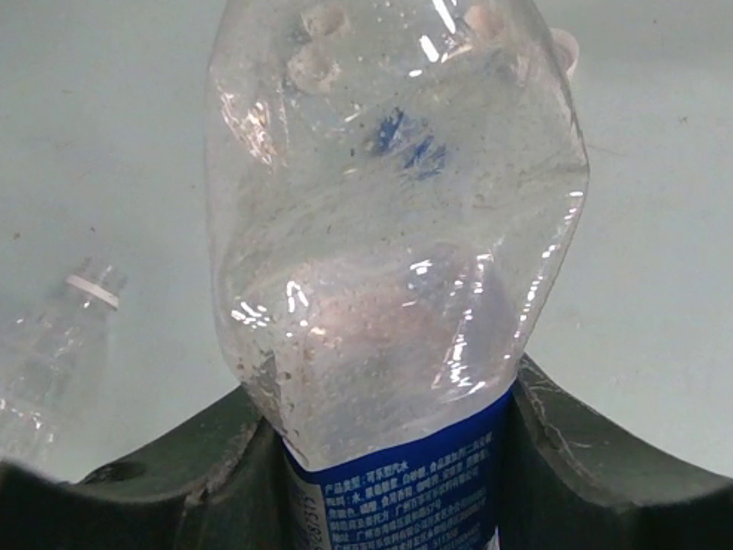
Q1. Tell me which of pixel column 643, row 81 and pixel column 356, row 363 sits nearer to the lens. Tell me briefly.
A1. The nearer one is pixel column 356, row 363.

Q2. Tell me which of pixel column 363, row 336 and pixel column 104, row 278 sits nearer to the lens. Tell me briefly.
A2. The nearer one is pixel column 363, row 336.

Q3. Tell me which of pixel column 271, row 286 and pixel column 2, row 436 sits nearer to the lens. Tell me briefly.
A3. The nearer one is pixel column 271, row 286.

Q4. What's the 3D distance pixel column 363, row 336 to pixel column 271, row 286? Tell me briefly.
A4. Just about 16 mm.

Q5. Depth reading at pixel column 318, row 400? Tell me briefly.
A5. Pixel column 318, row 400 sits about 96 mm away.

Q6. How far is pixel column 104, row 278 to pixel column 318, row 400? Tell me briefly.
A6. Roughly 347 mm.

